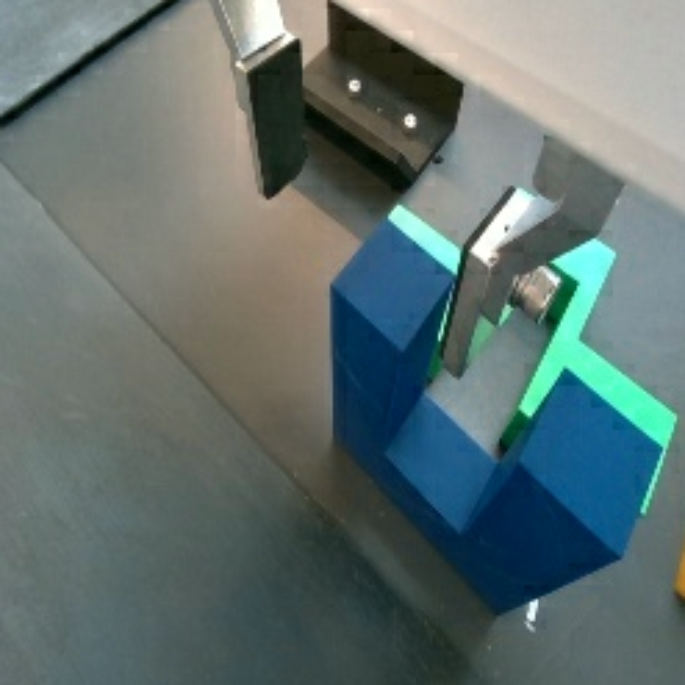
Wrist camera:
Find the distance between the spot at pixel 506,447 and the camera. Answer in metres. 0.225 metres.
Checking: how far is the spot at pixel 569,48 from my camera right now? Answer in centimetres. 6.1 centimetres.
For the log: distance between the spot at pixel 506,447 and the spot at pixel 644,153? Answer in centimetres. 18.1 centimetres.
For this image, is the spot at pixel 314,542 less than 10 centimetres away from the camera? No.
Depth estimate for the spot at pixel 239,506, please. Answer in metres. 0.181 metres.
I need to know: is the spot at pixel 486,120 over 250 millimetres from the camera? Yes.
